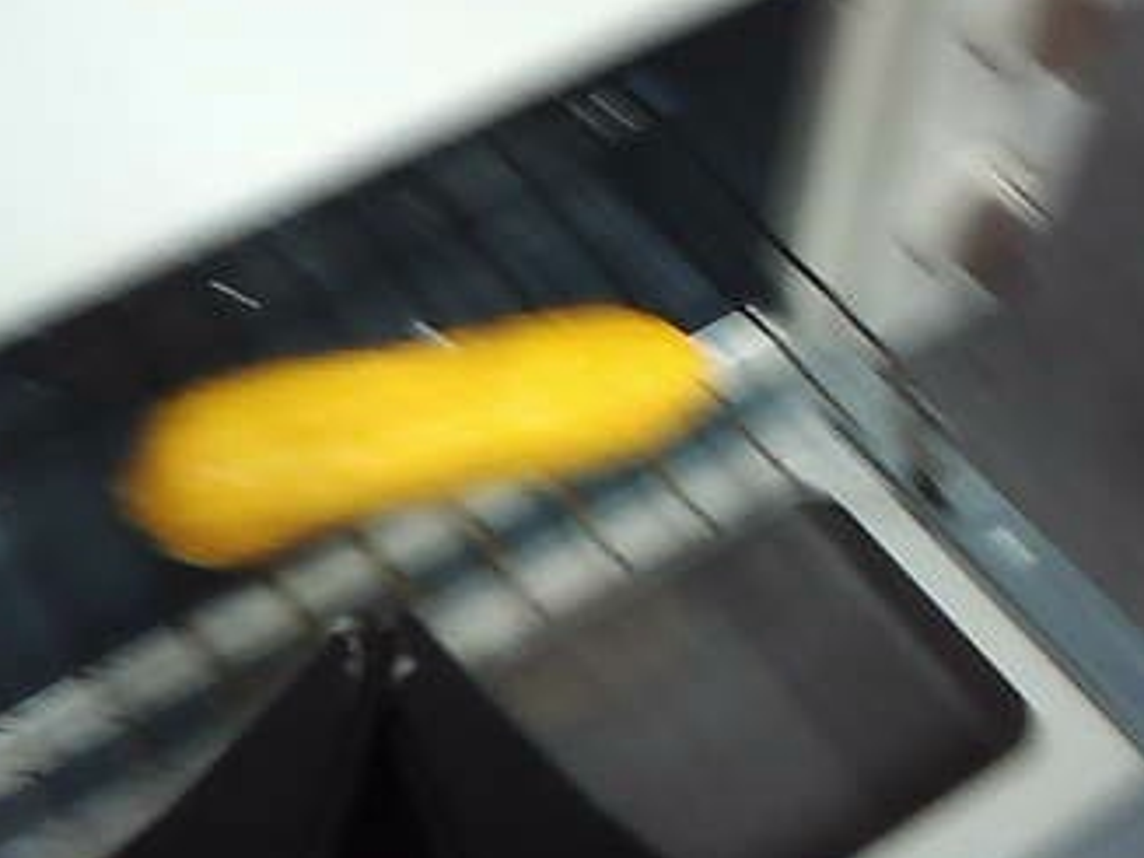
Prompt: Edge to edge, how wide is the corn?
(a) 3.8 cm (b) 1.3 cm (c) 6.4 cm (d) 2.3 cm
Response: (a) 3.8 cm

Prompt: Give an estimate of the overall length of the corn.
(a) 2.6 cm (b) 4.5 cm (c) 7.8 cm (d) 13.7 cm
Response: (d) 13.7 cm

